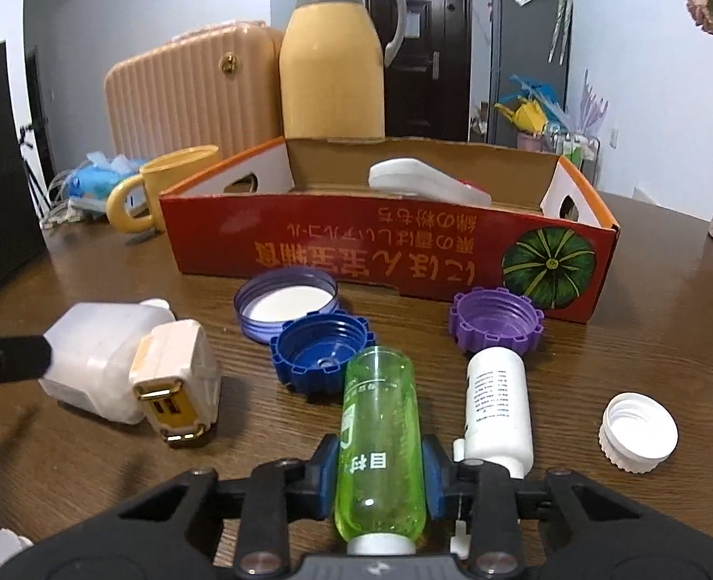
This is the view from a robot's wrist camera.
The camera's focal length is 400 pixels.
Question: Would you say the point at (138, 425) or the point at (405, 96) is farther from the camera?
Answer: the point at (405, 96)

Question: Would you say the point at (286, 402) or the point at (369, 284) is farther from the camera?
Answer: the point at (369, 284)

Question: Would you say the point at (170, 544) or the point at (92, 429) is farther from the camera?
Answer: the point at (92, 429)

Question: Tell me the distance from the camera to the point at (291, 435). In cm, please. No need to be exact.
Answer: 18 centimetres

